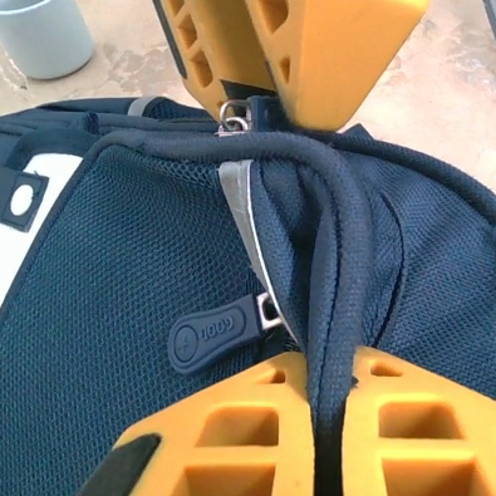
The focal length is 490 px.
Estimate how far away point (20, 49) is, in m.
0.444
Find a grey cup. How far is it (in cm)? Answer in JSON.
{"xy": [37, 20], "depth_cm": 42.6}
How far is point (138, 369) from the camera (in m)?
0.116
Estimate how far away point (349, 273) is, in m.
0.080
